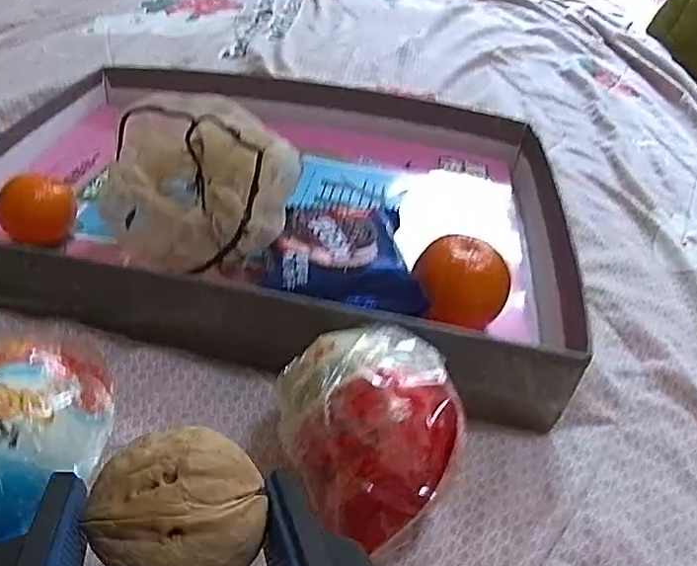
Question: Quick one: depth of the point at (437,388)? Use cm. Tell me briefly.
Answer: The point at (437,388) sits 15.9 cm from the camera.

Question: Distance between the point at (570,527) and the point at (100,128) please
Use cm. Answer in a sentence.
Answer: In the real scene, the point at (570,527) and the point at (100,128) are separated by 35.3 cm, point to point.

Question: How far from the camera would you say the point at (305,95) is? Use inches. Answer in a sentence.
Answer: The camera sees the point at (305,95) at a depth of 15.4 in.

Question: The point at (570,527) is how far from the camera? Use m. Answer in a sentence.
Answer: In camera coordinates, the point at (570,527) has a depth of 0.181 m.

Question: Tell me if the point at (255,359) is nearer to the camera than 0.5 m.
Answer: Yes.

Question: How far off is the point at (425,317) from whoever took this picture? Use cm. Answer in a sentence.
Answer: The distance from the camera to the point at (425,317) is 23.2 cm.

